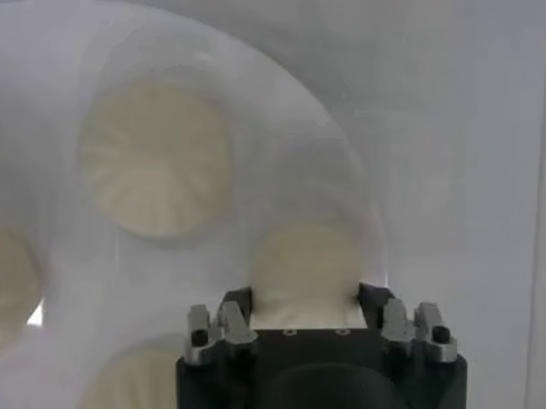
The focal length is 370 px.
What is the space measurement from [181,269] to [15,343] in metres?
0.105

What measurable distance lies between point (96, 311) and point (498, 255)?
1.038 ft

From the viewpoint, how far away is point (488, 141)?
29.3 centimetres

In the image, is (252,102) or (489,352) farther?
(489,352)

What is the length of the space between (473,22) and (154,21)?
0.240 m

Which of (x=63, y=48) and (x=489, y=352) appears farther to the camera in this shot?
(x=489, y=352)

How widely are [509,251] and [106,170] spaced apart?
1.069 ft

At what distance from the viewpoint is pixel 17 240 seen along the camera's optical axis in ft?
0.750

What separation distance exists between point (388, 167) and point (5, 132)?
0.240 meters

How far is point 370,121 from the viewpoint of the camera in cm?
25.7

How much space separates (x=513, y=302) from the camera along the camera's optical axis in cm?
31.4

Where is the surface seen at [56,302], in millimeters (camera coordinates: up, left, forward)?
(-61, 134, 231)

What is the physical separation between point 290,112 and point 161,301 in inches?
5.91

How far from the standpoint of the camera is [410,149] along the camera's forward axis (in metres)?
0.269

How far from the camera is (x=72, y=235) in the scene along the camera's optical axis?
231mm

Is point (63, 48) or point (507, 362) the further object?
point (507, 362)

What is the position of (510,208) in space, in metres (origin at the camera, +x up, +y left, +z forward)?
(-0.003, -0.206, 0.306)

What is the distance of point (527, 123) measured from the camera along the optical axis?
0.306 metres

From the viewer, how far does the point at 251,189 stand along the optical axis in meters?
0.245

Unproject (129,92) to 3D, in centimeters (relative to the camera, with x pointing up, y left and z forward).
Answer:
(6.8, 8.7, 22.8)

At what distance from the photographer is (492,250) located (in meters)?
0.302
